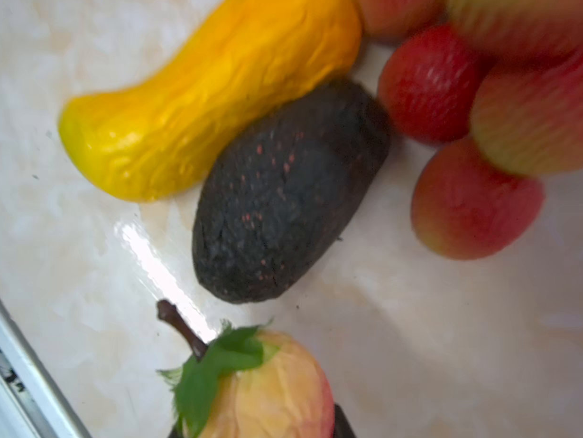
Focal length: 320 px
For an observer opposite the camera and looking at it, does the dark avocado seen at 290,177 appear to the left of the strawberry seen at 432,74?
no
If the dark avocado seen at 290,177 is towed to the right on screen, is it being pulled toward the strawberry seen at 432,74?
yes
